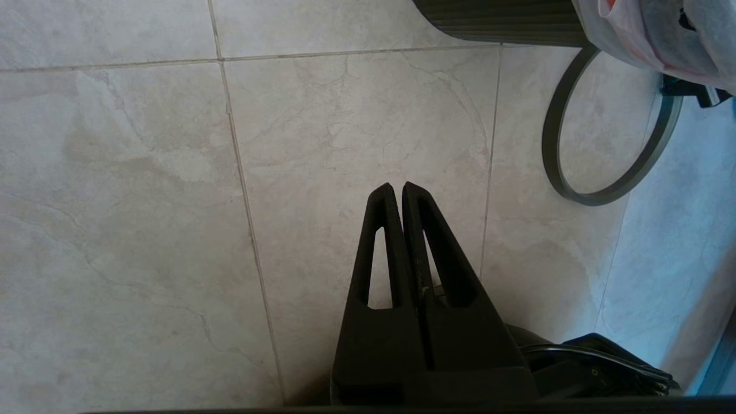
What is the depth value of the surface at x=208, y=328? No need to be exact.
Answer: Approximately 42 cm
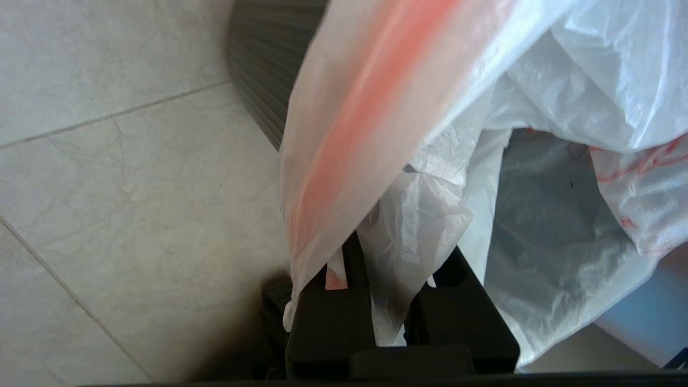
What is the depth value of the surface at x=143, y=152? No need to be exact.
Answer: Approximately 35 cm
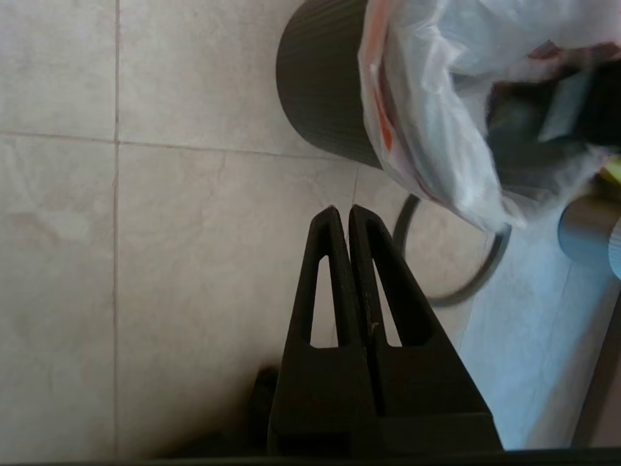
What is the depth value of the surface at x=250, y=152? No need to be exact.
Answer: Approximately 51 cm
